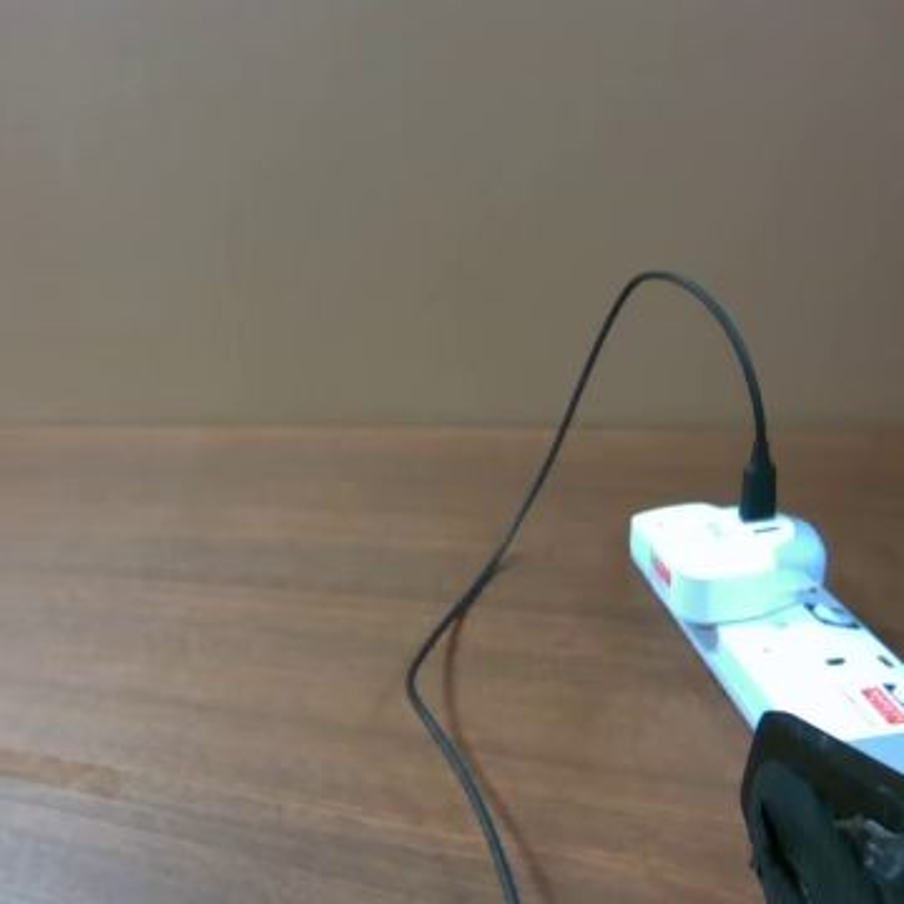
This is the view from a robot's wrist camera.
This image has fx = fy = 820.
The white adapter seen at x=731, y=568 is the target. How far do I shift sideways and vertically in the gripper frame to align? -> 158 millimeters right, 116 millimeters down
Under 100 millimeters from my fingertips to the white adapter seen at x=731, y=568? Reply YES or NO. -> NO
